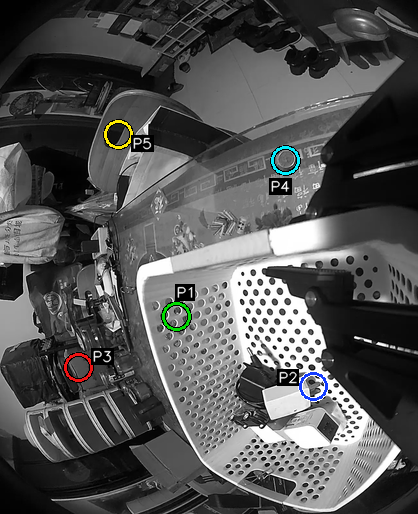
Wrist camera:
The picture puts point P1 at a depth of 19 cm.
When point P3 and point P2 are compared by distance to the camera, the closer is point P2.
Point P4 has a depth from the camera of 18 cm.
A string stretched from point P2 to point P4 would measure 25 cm.
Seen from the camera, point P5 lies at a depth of 48 cm.
